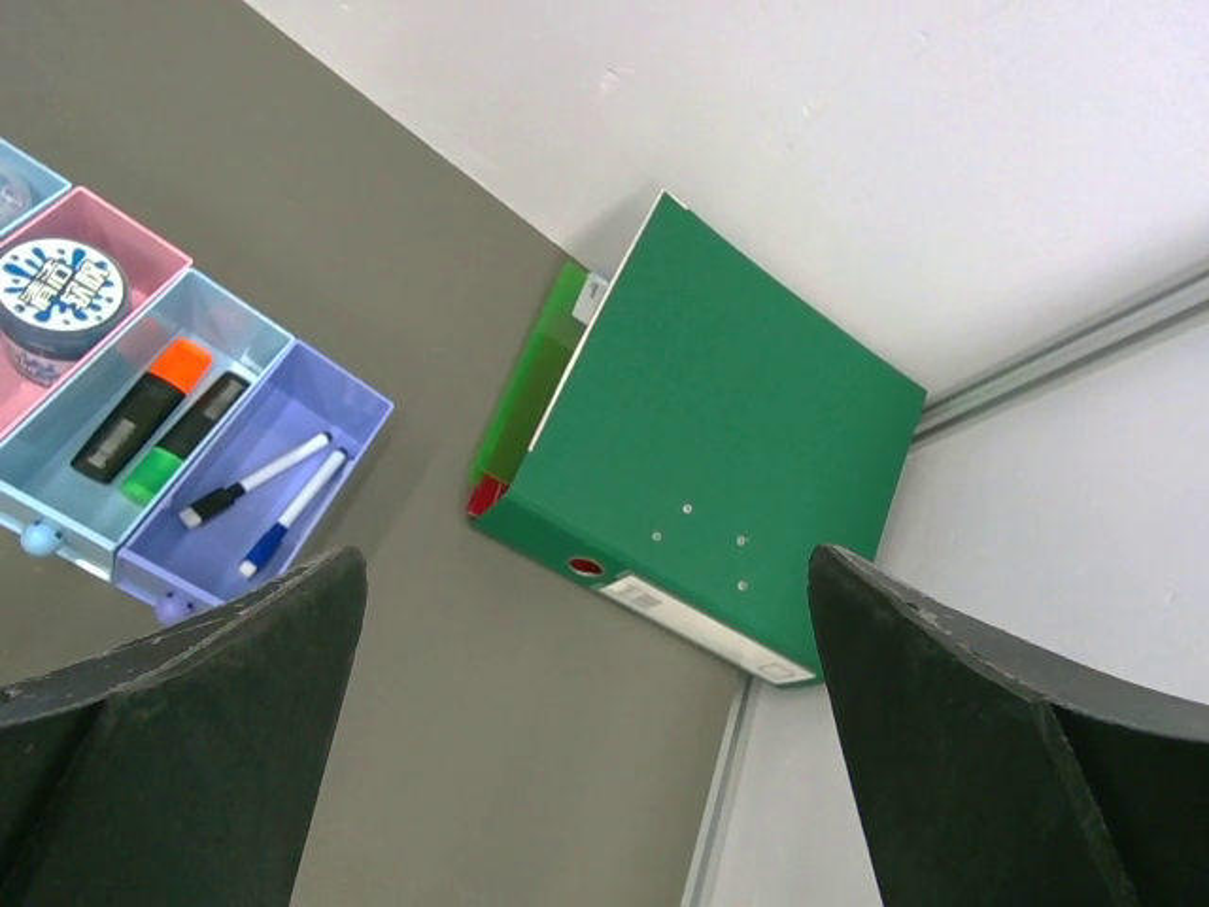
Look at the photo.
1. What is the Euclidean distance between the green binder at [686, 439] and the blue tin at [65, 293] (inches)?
16 in.
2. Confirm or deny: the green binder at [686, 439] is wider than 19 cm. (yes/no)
Yes.
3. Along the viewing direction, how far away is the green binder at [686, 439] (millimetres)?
572 mm.
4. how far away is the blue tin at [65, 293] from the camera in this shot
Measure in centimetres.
41 cm.
